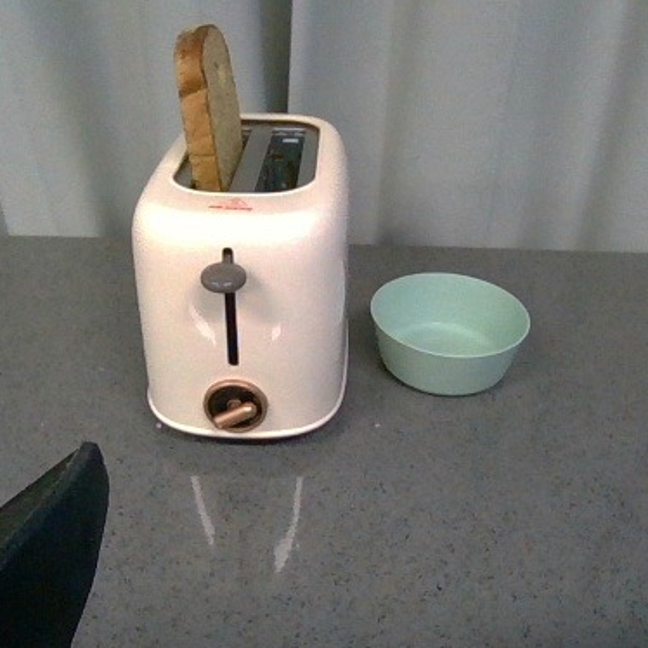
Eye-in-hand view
Determine whether the mint-green bowl is narrower than 0.07 m.
No.

what is distance of the mint-green bowl to the camera
(Unit: metres) Round it.
0.58 m.

